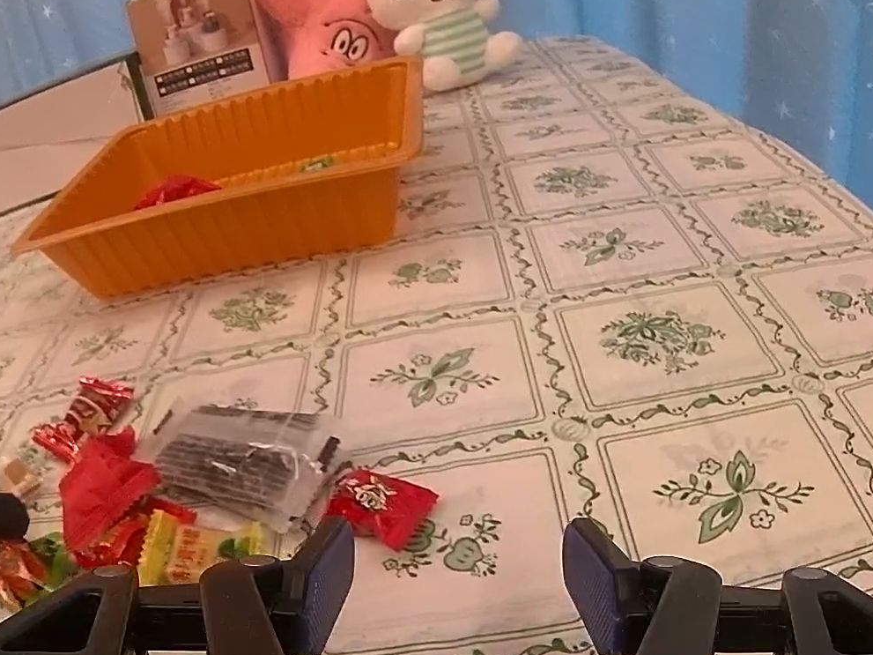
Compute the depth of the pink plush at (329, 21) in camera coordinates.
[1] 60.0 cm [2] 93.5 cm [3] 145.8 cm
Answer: 1
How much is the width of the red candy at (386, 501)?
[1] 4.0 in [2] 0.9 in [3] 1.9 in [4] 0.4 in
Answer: 2
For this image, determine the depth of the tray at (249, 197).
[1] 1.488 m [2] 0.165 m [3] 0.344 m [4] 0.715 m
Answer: 3
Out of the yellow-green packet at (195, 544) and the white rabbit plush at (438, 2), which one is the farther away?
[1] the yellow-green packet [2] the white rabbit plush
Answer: 2
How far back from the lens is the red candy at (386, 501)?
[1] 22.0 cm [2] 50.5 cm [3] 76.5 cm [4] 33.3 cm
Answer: 1
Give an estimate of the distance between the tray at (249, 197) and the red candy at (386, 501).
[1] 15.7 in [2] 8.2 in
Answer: 2
